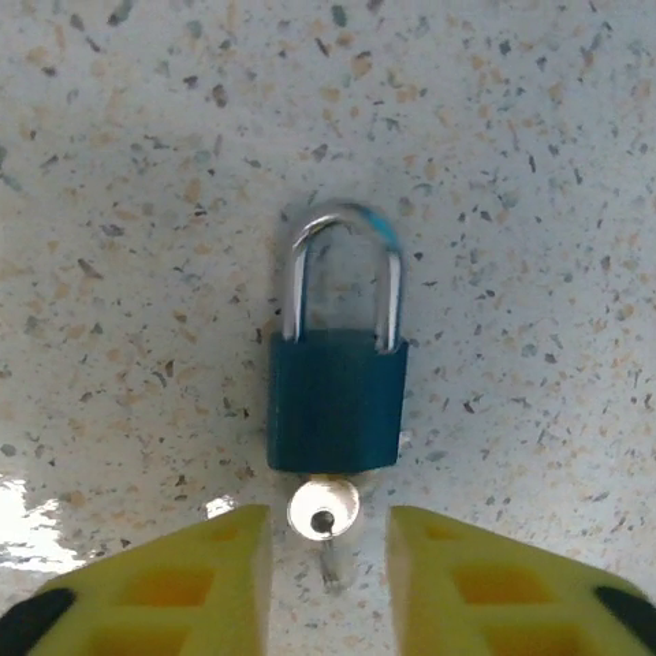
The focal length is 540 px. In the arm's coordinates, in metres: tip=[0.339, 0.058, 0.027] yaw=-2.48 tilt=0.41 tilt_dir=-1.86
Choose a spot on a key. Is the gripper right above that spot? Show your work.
Key: pixel (323, 509)
Where the gripper would land: (311, 503)
Error right in the image ≈ 0.002 m
Error up in the image ≈ -0.002 m
Image right, in the arm's axes = (cos(yaw), sin(yaw)) = (cos(-2.48), sin(-2.48)) = (-0.789, -0.614)
Image up, in the arm's axes = (-sin(yaw), cos(yaw)) = (0.614, -0.789)
Move = error right × image right + error up × image up = 0.002 × (-0.789, -0.614) + (-0.002) × (0.614, -0.789) = (-0.003, 0.000) m
New position = tip + move = (0.339, 0.058) + (-0.003, 0.000) = (0.336, 0.058) m
Length of the move = √((-0.003)² + 0.000²) = 0.003 m
Lined up (within 0.02 m)? 0.003 < 0.02, so yes
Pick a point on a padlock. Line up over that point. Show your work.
Padlock: pixel (336, 397)
Where the gripper would land: (311, 503)
Error right in the image ≈ 0.004 m
Error up in the image ≈ 0.021 m
Image right, in the arm's axes = (cos(yaw), sin(yaw)) = (cos(-2.48), sin(-2.48)) = (-0.789, -0.614)
Image up, in the arm's axes = (-sin(yaw), cos(yaw)) = (0.614, -0.789)
Move = error right × image right + error up × image up = 0.004 × (-0.789, -0.614) + 0.021 × (0.614, -0.789) = (0.010, -0.019) m
New position = tip + move = (0.339, 0.058) + (0.010, -0.019) = (0.349, 0.039) m
Length of the move = √(0.010² + (-0.019)²) = 0.021 m
Lined up to begin with (within 0.02 m)? 0.021 ≥ 0.02, so no
